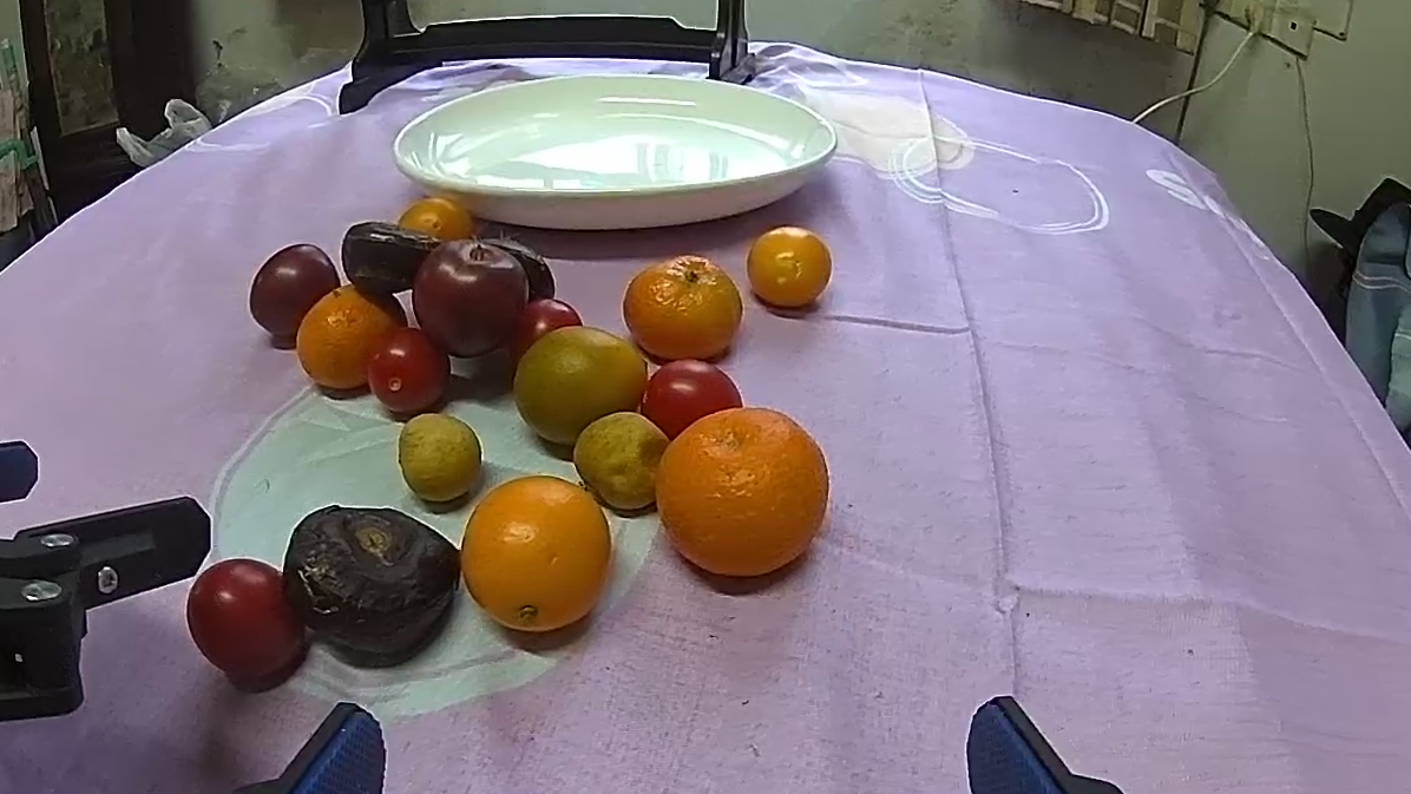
**Question:** If someone looked at this image through the back of the sheet, on which side of the orange fruit at [745, 479] would they see the red tomato at [240, 617], right or left?
A: right
B: left
**Answer:** A

**Question:** If this photo were rotated a full 360 degrees, would the orange fruit at [745, 479] end up to the left or right of the red tomato at [240, 617]?
A: right
B: left
**Answer:** A

